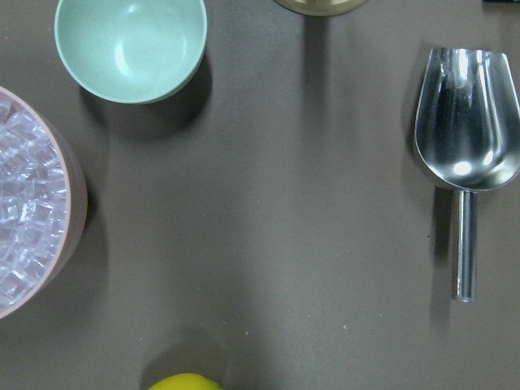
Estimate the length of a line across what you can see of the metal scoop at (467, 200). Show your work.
Real size ≈ 23.0 cm
Opposite edges: (467, 49), (467, 301)
Size in the image = 301 - 49 = 252 px
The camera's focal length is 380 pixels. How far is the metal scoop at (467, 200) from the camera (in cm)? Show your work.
Depth = focal length * real size / size in the image = 380 * 23.0 / 252 = 34.7 cm
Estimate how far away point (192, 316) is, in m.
0.375
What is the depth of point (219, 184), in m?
0.376
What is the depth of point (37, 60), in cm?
38.5
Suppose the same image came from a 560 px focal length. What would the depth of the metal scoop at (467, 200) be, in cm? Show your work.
Depth = focal length * real size / size in the image = 560 * 23.0 / 252 = 51.1 cm
